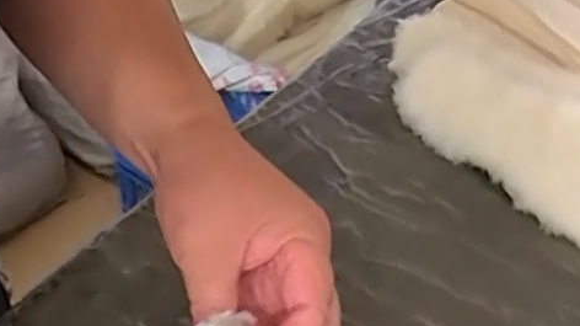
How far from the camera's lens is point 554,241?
505mm

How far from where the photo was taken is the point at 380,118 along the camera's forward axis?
60.4 cm

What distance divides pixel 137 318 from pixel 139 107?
13.0cm

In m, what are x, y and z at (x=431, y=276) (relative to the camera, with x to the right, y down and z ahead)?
(0.090, 0.071, 0.480)

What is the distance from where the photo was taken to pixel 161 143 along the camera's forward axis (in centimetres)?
37.6

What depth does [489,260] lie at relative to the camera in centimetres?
49.8

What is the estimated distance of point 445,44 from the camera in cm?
62.0

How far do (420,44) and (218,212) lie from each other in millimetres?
334

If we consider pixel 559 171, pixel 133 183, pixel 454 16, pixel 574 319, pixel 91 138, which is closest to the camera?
pixel 574 319

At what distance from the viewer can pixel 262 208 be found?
355mm

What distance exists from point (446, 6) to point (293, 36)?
514mm

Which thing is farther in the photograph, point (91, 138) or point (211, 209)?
point (91, 138)

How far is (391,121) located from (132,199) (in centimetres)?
87.3

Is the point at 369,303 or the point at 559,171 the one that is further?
the point at 559,171

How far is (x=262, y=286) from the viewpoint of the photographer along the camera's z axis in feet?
1.224

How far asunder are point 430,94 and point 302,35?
0.588m

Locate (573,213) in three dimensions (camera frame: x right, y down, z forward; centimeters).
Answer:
(18.9, 3.4, 50.2)

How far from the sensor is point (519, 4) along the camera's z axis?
0.638m

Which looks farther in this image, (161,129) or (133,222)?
(133,222)

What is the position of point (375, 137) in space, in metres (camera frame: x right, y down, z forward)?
(0.066, -0.020, 0.586)

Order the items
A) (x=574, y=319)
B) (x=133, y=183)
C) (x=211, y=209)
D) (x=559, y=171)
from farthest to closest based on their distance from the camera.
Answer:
1. (x=133, y=183)
2. (x=559, y=171)
3. (x=574, y=319)
4. (x=211, y=209)

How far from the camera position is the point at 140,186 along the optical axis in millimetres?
1352

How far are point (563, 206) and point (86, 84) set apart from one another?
31.5cm
